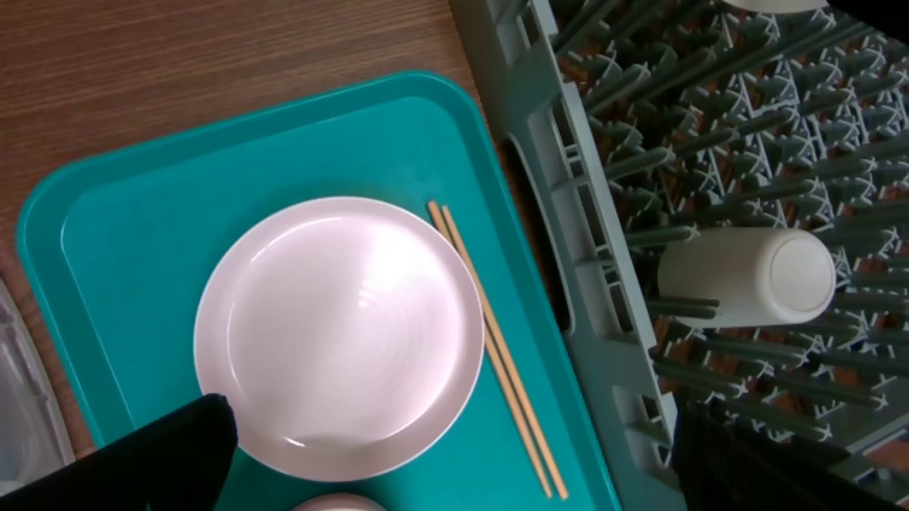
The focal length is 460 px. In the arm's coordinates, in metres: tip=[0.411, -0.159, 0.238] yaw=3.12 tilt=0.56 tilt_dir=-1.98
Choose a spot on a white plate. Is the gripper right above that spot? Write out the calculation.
White plate: at (341, 334)
Spot straight below the gripper: (375, 324)
Gap right in the picture ~ -0.023 m
Gap up in the picture ~ -0.006 m
Picture right, in the arm's axes = (cos(yaw), sin(yaw)) = (cos(3.12), sin(3.12)) = (-1.000, 0.022)
Picture up, in the arm's axes = (-sin(yaw), cos(yaw)) = (-0.022, -1.000)
Move = gap right * picture right + gap up * picture up = -0.023 * (-1.000, 0.022) + (-0.006) * (-0.022, -1.000) = (0.023, 0.005) m
Goal = tip + move = (0.411, -0.159) + (0.023, 0.005) = (0.434, -0.154) m
Length of the move = sqrt(0.023**2 + 0.005**2) = 0.024 m
Lined up (within 0.02 m)? 0.024 >= 0.02, so no
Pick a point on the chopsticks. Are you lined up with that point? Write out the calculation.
Chopsticks: at (489, 341)
Spot straight below the gripper: (375, 324)
Gap right in the picture ~ 0.083 m
Gap up in the picture ~ -0.012 m
Picture right, in the arm's axes = (cos(yaw), sin(yaw)) = (cos(3.12), sin(3.12)) = (-1.000, 0.022)
Picture up, in the arm's axes = (-sin(yaw), cos(yaw)) = (-0.022, -1.000)
Move = gap right * picture right + gap up * picture up = 0.083 * (-1.000, 0.022) + (-0.012) * (-0.022, -1.000) = (-0.083, 0.014) m
Goal = tip + move = (0.411, -0.159) + (-0.083, 0.014) = (0.328, -0.145) m
Length of the move = sqrt((-0.083)**2 + 0.014**2) = 0.084 m
Lined up (within 0.02 m)? 0.084 >= 0.02, so no
